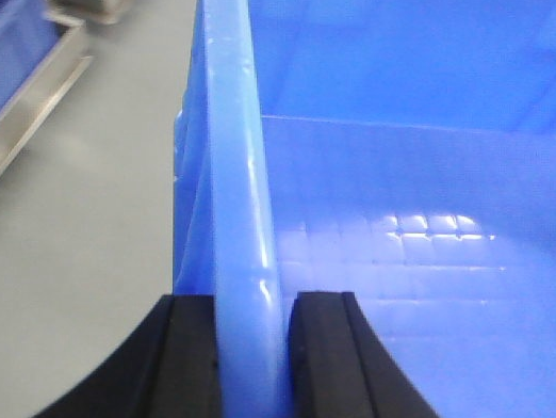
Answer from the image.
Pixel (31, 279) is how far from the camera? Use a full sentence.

Pixel (31, 279) has a depth from the camera of 108.1 cm.

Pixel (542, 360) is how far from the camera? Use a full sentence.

Pixel (542, 360) has a depth from the camera of 32.6 cm.

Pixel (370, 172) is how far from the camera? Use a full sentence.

Pixel (370, 172) has a depth from the camera of 35.9 cm.

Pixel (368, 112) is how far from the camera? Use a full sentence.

Pixel (368, 112) has a depth from the camera of 36.9 cm.

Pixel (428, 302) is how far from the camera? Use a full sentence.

Pixel (428, 302) has a depth from the camera of 31.5 cm.

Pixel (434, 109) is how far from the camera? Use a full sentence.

Pixel (434, 109) has a depth from the camera of 36.2 cm.

